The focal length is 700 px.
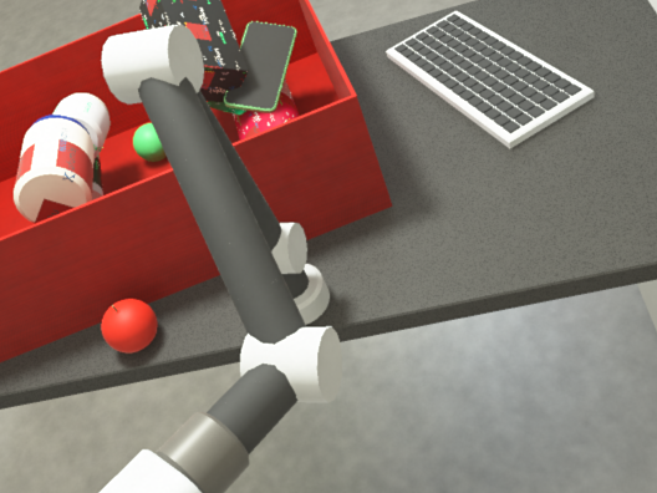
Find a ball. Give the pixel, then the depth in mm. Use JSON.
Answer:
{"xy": [148, 143], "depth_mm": 1035}

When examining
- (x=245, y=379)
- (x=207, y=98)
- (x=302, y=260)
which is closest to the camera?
(x=245, y=379)

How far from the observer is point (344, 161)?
804 millimetres

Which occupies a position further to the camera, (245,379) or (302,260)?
(302,260)

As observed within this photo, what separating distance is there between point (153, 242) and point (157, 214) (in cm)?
4.1

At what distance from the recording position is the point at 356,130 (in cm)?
77.9

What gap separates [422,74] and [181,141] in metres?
0.571

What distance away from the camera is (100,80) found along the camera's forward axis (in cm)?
109.2

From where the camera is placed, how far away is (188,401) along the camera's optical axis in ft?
5.224

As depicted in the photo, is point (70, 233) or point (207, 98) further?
point (207, 98)

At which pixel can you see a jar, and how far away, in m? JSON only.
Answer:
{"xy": [54, 168], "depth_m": 0.790}

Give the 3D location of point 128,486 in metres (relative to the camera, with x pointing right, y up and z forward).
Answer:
(-0.121, -0.145, 0.427)

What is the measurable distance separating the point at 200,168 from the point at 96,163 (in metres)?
0.548

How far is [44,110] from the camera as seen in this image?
3.621 ft

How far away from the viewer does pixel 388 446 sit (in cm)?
137.6

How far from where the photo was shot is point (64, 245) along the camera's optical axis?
31.17 inches

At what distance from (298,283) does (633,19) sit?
0.611 metres

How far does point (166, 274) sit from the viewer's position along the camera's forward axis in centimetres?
85.7

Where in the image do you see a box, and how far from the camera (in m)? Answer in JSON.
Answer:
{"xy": [203, 21], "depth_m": 0.921}

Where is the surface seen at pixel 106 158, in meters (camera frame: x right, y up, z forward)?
(-0.352, 0.139, 1.124)

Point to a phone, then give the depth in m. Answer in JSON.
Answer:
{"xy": [263, 67], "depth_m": 0.941}
